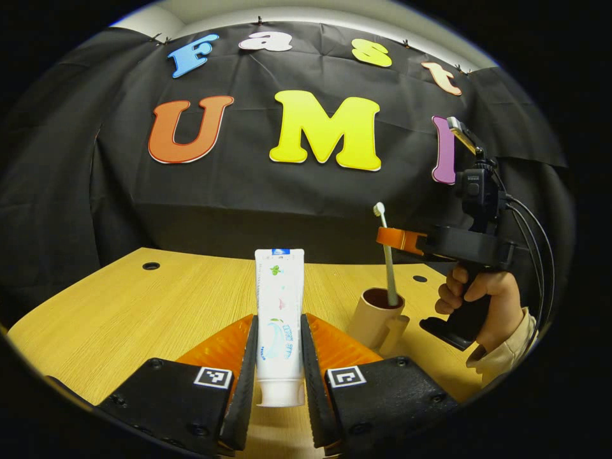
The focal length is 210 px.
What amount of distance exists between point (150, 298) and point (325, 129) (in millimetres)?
672

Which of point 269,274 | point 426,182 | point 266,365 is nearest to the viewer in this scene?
point 266,365

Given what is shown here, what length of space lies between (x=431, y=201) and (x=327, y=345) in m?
0.713

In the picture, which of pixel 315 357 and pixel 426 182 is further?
pixel 426 182

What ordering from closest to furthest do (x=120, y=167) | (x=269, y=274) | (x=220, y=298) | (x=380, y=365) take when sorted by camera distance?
(x=380, y=365)
(x=269, y=274)
(x=220, y=298)
(x=120, y=167)

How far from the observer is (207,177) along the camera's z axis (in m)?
0.524

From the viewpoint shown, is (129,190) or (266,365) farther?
(129,190)

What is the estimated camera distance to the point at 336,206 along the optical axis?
1.942 feet

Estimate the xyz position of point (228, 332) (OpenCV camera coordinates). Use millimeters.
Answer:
(-47, 75, 107)

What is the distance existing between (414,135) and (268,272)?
75.2 cm

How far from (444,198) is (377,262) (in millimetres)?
377

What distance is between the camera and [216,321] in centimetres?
28.8

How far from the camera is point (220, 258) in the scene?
1.917 feet

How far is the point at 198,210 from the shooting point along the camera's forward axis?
1.747ft

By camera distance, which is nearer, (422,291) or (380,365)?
(380,365)

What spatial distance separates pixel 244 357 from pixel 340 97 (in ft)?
2.445

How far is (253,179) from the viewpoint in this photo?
0.551 meters

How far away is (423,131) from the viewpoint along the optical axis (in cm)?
58.2

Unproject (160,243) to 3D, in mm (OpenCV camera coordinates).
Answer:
(-480, 53, 550)

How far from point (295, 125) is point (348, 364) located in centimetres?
63.1

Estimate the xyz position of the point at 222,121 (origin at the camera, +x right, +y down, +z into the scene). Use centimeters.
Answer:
(-24.3, -38.2, 50.7)

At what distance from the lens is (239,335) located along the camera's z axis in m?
0.106

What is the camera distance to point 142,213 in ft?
1.619
